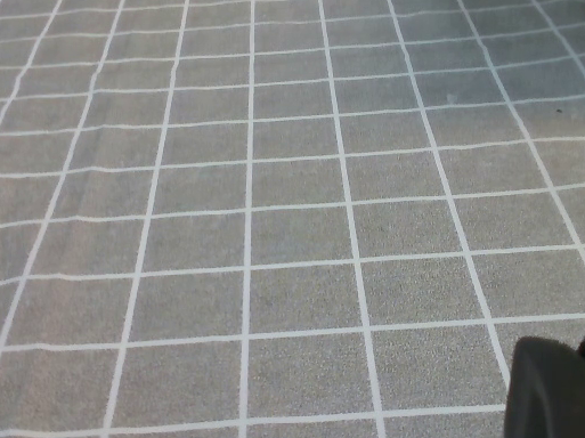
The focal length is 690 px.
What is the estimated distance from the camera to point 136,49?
1.534 ft

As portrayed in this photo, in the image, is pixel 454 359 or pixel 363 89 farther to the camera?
pixel 363 89

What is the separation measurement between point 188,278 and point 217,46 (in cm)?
21.5

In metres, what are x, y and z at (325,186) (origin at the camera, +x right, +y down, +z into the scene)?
(0.017, -0.016, 0.346)

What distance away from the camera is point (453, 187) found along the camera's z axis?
339 millimetres

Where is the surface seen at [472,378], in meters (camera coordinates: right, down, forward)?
(0.067, 0.059, 0.254)

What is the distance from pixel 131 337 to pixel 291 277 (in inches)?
2.80

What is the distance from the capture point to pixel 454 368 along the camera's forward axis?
25.8 centimetres

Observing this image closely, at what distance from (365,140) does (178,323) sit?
151mm

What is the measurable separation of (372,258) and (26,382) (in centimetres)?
15.0

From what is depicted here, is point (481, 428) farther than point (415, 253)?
No

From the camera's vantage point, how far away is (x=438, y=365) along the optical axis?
259mm

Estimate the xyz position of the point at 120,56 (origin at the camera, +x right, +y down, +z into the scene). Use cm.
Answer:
(-11.2, -10.6, 46.2)

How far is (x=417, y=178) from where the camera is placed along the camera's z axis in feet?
1.14

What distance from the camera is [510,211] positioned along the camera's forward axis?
1.061ft

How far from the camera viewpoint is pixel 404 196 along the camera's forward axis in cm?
33.6

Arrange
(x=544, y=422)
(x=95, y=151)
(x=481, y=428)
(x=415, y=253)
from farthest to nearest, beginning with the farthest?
1. (x=95, y=151)
2. (x=415, y=253)
3. (x=481, y=428)
4. (x=544, y=422)

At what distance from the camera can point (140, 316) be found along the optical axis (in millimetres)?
288

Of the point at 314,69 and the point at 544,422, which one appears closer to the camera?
the point at 544,422

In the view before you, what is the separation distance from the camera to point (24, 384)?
0.27 meters

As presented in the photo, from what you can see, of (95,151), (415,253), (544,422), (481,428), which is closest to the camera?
(544,422)

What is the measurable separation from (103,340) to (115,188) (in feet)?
0.33

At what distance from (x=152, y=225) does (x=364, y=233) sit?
0.332 feet
